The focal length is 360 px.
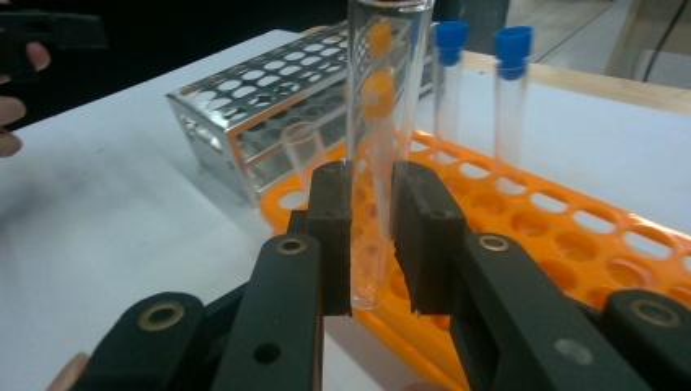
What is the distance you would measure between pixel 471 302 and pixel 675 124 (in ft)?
1.165

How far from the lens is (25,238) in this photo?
289 mm

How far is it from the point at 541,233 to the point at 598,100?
25.6 centimetres

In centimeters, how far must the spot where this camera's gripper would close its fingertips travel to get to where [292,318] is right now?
6.2

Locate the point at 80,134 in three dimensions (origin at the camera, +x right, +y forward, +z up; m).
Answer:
(-0.312, 0.415, 0.072)

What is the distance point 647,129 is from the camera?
302mm

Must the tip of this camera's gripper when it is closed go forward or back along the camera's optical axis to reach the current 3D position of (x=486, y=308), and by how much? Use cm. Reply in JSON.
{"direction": "back", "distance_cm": 5.0}

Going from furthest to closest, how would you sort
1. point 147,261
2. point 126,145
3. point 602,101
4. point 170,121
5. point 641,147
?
point 170,121
point 126,145
point 602,101
point 641,147
point 147,261

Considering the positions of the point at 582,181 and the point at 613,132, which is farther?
the point at 613,132

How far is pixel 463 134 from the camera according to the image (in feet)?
1.081

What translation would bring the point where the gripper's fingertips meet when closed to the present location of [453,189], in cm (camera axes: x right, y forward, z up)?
(5.4, 9.2, 1.0)

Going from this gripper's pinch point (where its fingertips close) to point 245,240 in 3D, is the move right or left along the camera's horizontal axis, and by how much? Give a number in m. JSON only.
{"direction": "left", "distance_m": 0.082}

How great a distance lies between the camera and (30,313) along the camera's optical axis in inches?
9.15

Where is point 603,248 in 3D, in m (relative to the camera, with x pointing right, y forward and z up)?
(0.119, 0.162, -0.025)

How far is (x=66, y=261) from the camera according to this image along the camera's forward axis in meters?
0.265

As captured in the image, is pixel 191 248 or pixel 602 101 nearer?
pixel 191 248

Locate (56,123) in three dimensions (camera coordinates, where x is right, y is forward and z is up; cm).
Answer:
(-36.4, 44.3, 9.1)

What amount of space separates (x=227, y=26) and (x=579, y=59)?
6.546 feet

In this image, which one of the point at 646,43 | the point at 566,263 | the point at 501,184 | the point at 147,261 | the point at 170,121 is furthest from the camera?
the point at 646,43

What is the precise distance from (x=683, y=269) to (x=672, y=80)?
152.0cm

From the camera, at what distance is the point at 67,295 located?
0.240m

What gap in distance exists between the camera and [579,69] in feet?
6.079

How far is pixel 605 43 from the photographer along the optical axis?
2066 millimetres

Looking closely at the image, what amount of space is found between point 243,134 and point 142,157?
158mm

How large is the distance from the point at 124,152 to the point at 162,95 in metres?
0.137

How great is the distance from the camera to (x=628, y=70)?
1277mm

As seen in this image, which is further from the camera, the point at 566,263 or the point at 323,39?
the point at 323,39
